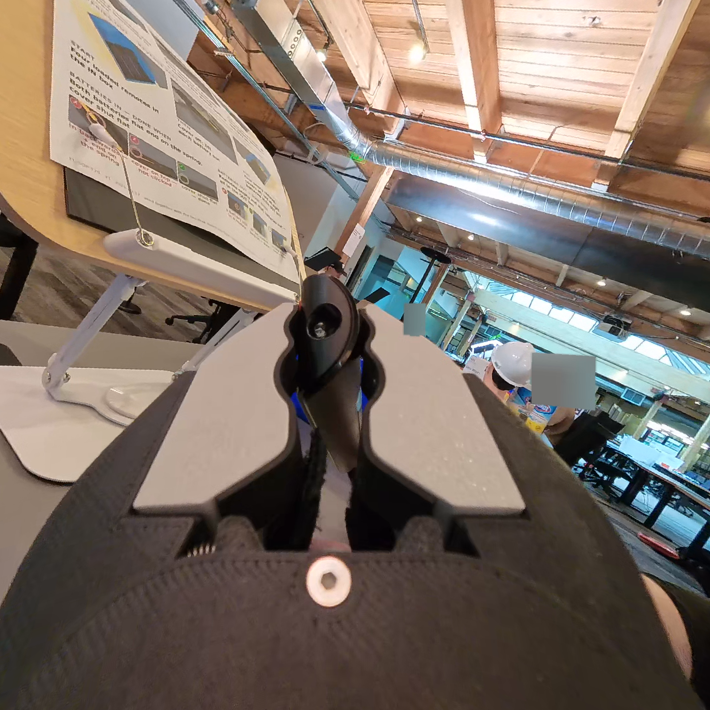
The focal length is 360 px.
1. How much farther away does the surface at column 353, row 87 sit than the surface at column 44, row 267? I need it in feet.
4.5
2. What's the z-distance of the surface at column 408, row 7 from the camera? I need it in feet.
9.9
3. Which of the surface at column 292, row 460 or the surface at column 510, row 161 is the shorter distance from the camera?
surface at column 292, row 460
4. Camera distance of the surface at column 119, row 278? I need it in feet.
0.9
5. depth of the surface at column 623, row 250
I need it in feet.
12.6
